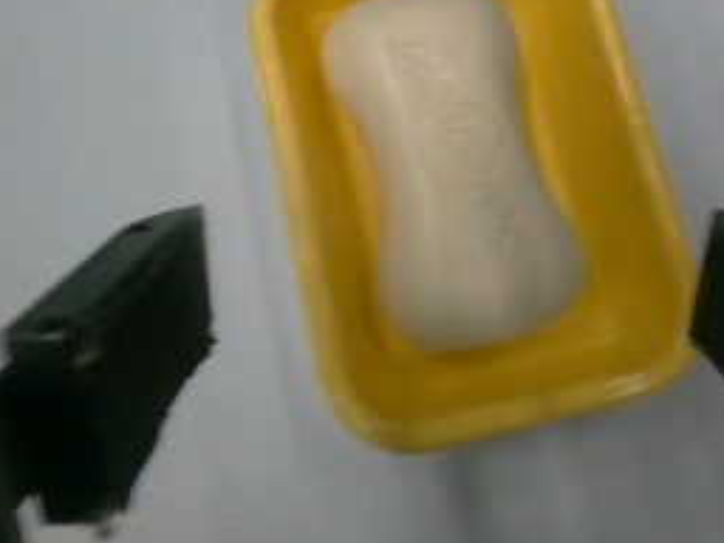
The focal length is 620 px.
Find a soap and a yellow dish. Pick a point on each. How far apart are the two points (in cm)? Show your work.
Soap: at (479, 250), depth ~ 14.1 cm
Yellow dish: at (417, 400), depth ~ 15.0 cm
Gap across the image ~ 4.0 cm
Depth gap = 15.0 - 14.1 = 0.9 cm
Total distance = sqrt(gap across the image**2 + depth gap**2) = sqrt(4.0**2 + 0.9**2) = 4.1 cm
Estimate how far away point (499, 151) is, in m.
0.15
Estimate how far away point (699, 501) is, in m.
0.17
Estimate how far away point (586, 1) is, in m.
0.16
